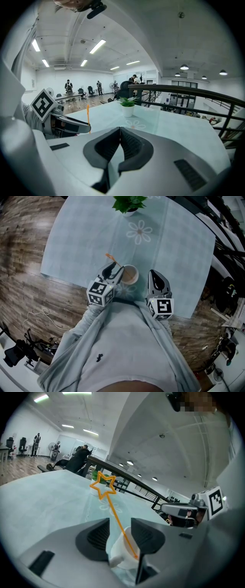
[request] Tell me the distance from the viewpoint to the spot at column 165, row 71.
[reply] 4.40 meters.
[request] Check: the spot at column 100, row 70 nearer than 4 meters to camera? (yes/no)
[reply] No.
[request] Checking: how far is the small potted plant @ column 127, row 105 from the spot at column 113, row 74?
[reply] 6.40 meters.
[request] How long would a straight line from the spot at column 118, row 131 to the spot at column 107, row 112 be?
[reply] 0.46 meters.
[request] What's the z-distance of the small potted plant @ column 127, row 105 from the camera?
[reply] 0.44 meters.
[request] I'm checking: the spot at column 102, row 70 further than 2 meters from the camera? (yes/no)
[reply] Yes.
